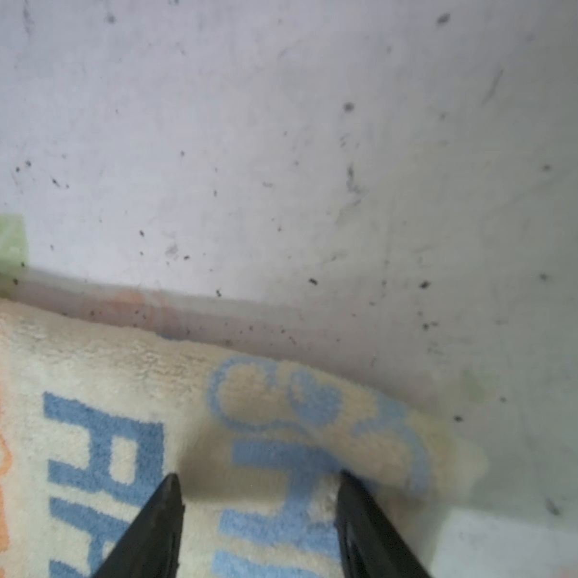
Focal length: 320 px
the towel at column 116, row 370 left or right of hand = Left
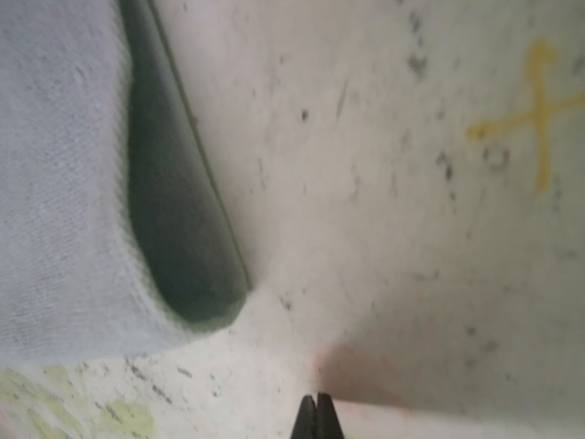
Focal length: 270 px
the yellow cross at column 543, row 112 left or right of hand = Right
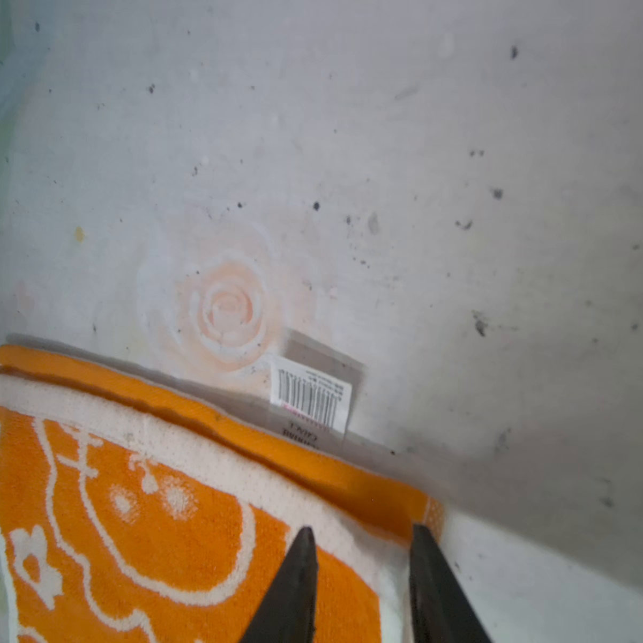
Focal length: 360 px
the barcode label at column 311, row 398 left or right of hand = Left
